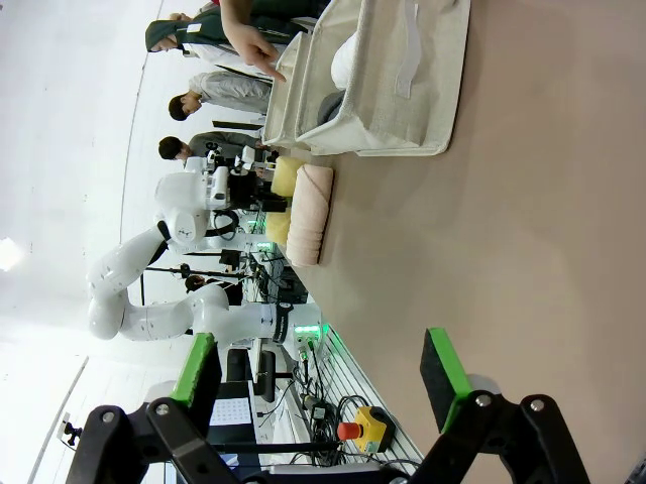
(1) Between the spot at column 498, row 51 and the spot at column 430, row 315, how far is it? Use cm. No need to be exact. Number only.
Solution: 29
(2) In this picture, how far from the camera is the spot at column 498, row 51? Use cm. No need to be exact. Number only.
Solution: 30
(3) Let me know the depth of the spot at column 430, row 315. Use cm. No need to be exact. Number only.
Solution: 39
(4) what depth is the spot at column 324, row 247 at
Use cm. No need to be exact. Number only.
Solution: 76
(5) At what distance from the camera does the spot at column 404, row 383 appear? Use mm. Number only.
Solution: 413
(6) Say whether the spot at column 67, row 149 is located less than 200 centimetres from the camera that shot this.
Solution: no
